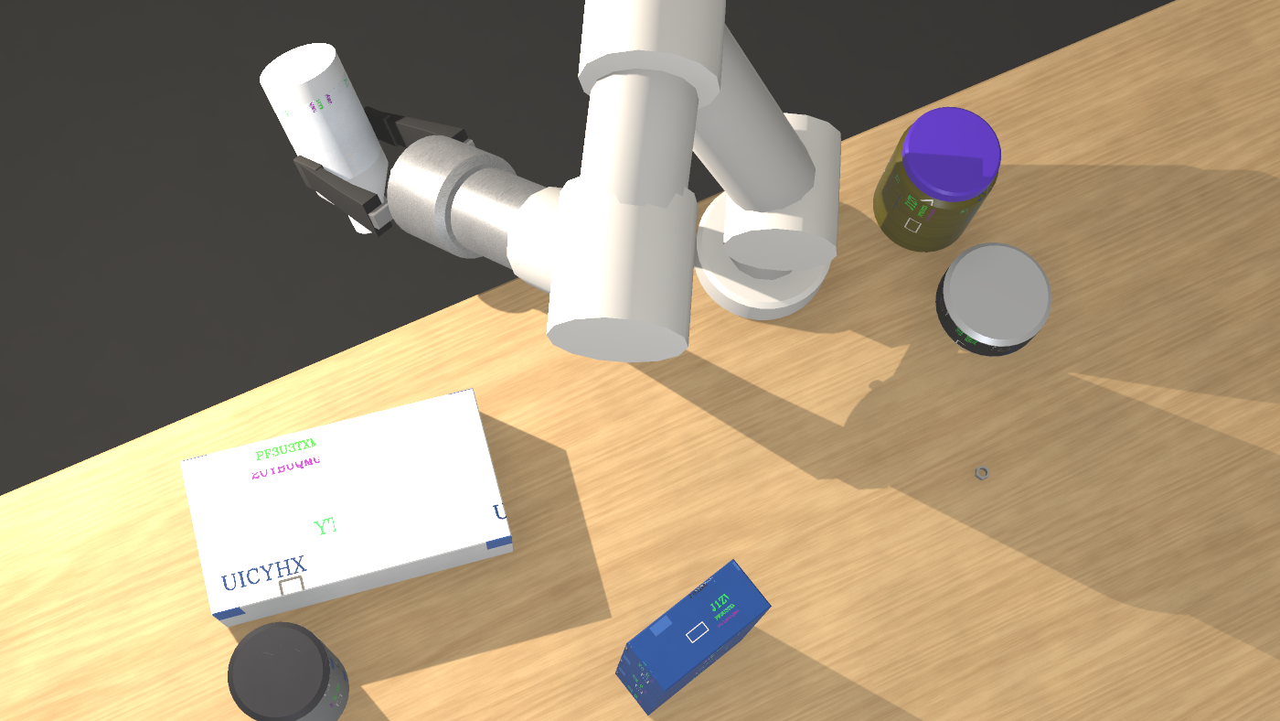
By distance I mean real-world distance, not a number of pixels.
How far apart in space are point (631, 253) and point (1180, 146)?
25.29 inches

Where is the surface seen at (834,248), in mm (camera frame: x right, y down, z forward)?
(136, -78, 1154)

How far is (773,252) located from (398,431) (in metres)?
0.30

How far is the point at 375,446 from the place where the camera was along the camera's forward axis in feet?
3.87

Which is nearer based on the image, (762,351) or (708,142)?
(708,142)

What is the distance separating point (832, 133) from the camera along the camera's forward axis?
1166 millimetres

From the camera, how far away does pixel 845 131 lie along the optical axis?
6.623ft

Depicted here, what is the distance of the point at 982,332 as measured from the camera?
1.26 metres

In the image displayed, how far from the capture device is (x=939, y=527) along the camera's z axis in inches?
49.14

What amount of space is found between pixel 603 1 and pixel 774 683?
536mm

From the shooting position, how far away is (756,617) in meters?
1.05

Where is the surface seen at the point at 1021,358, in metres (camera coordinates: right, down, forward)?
(0.299, -0.002, 1.292)

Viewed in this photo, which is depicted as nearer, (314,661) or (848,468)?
(314,661)

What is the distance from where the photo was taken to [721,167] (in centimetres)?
107.1

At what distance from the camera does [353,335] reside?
190.6 cm

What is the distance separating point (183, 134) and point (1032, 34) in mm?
1054

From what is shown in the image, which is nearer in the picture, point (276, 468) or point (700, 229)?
point (276, 468)

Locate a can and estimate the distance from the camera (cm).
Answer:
[287,675], 106.9 cm
